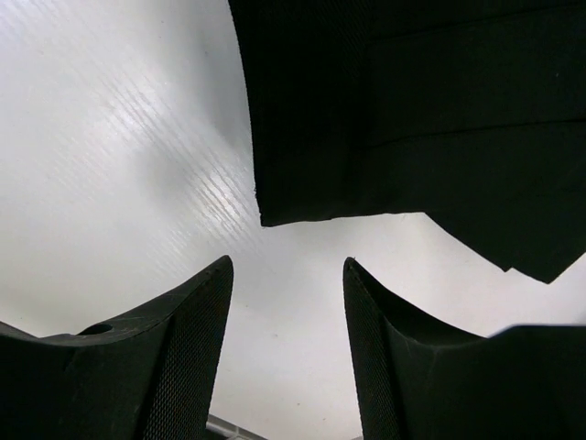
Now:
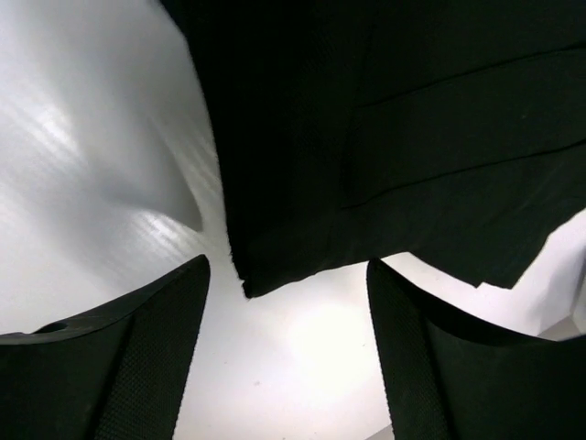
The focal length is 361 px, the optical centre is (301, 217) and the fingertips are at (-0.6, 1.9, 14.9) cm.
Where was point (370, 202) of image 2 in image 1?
[386, 143]
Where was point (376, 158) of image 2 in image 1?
[392, 97]
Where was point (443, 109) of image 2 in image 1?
[463, 54]
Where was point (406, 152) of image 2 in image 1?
[423, 95]
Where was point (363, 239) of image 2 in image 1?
[379, 188]
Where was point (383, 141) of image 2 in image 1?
[399, 81]
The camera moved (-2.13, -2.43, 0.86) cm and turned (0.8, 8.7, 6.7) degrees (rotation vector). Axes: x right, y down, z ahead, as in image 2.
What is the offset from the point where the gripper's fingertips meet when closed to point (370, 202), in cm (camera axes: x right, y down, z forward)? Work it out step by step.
Same point in image 1: (386, 143)
Lens distortion: small
Corrected for the turn = (386, 143) rotated by (-0.8, -8.7, -6.7) degrees = (321, 144)
Parallax in y = 144 − 202 = -58 px
Pixels from centre = 144 − 217 = -73 px
Depth = (focal length × move down − pixels from centre × move ahead) ÷ parallax = (361 × (-2.43) − (-73) × 0.86) ÷ (-58) = (-877.23 − (-62.78)) ÷ (-58) = -814.45 ÷ (-58) = 14.0 cm
Right of the camera = (x − centre x) × depth ÷ focal length = (370 − 301) × 14.0 ÷ 361 = 2.7 cm
Down from the camera = (y − centre y) × depth ÷ focal length = (202 − 217) × 14.0 ÷ 361 = -0.6 cm
Offset = (right, down, depth) − fingertips = (2.7, -0.6, 14.0) − (-0.6, 1.9, 14.9) = (3.3, -2.5, -0.9) cm
Between the fingers? no
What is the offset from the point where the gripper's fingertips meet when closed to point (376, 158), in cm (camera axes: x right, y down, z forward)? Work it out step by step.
Same point in image 1: (392, 97)
Lens distortion: small
Corrected for the turn = (392, 97) rotated by (-0.8, -8.7, -6.7) degrees = (321, 99)
Parallax in y = 99 − 158 = -59 px
Pixels from centre = 99 − 217 = -118 px
Depth = (focal length × move down − pixels from centre × move ahead) ÷ parallax = (361 × (-2.43) − (-118) × 0.86) ÷ (-59) = (-877.23 − (-101.48)) ÷ (-59) = -775.75 ÷ (-59) = 13.1 cm
Right of the camera = (x − centre x) × depth ÷ focal length = (376 − 301) × 13.1 ÷ 361 = 2.7 cm
Down from the camera = (y − centre y) × depth ÷ focal length = (158 − 217) × 13.1 ÷ 361 = -2.1 cm
Offset = (right, down, depth) − fingertips = (2.7, -2.1, 13.1) − (-0.6, 1.9, 14.9) = (3.3, -4.0, -1.8) cm
Between the fingers? no
